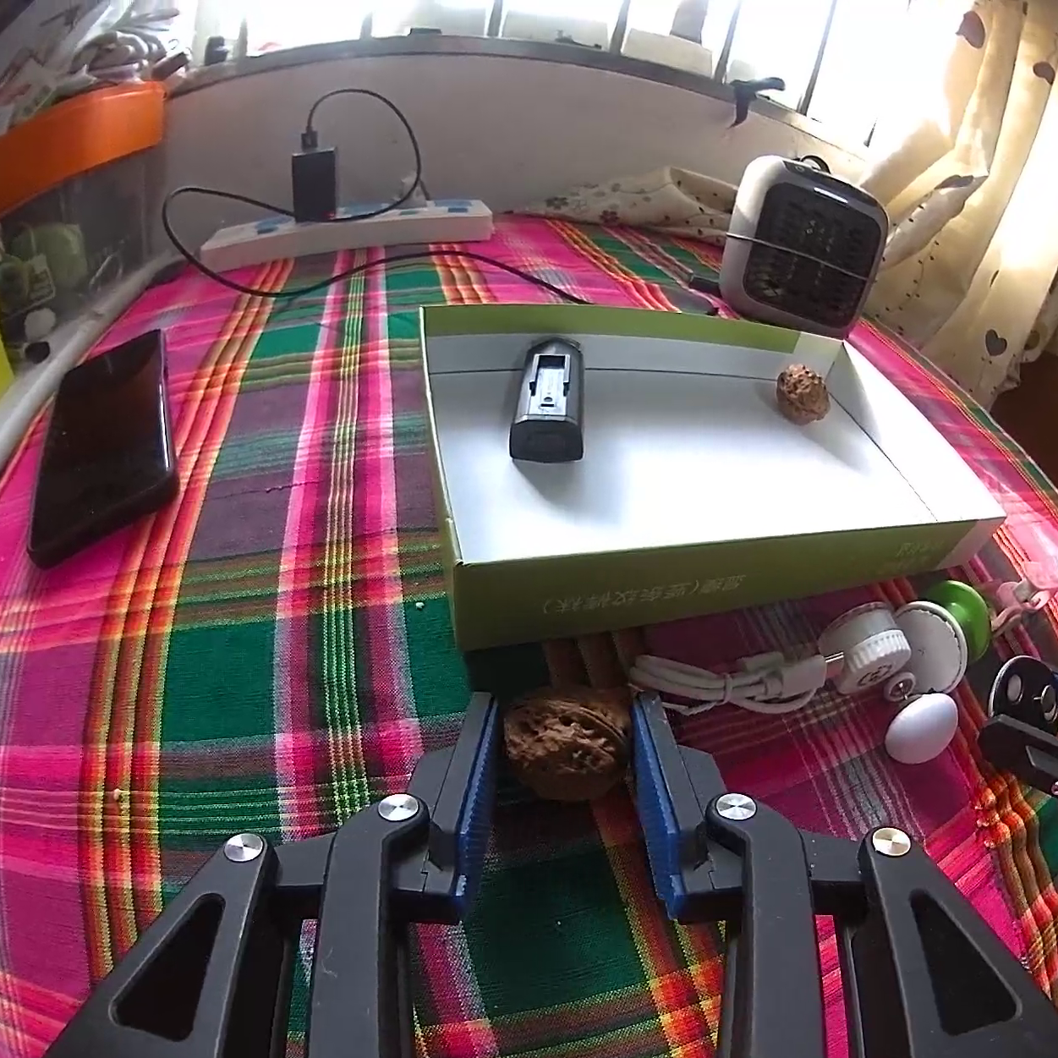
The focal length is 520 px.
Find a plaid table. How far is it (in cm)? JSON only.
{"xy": [243, 677], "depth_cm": 12.3}
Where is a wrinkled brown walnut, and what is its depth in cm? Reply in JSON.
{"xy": [565, 751], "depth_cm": 10.6}
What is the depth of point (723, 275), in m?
0.328
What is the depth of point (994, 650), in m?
0.171
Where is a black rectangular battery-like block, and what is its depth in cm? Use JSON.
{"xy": [548, 411], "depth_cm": 17.7}
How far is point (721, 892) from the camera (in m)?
0.064
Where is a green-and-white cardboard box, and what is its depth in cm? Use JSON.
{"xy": [700, 584], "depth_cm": 14.0}
